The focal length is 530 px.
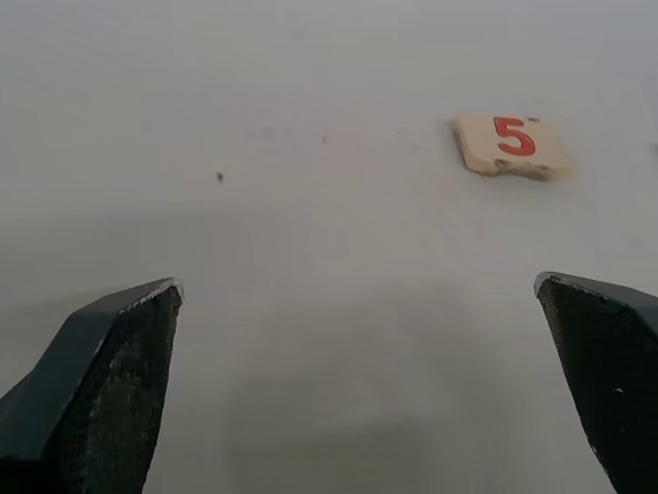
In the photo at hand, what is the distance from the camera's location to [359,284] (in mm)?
137

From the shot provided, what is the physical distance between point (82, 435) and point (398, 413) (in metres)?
0.07

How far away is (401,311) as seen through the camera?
13.3 centimetres

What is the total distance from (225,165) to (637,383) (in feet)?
0.39

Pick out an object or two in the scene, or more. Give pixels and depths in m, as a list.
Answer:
- tile (511, 145): 0.180 m

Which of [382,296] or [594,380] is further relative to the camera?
[382,296]

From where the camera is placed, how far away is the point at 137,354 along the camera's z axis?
3.07 inches

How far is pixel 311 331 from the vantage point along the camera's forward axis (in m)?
0.13

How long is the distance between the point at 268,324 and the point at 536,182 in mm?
107

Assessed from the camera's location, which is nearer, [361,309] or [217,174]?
[361,309]

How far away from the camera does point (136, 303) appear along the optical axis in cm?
7.9

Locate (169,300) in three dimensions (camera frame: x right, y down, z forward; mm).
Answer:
(-29, 10, 94)

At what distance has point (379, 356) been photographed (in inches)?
4.88

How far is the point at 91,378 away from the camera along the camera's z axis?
0.208 feet

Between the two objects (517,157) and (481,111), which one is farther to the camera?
(481,111)

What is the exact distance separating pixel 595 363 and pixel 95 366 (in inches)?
2.90

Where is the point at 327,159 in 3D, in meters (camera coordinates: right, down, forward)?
(-0.001, -0.028, 0.167)

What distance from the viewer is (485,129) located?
185mm
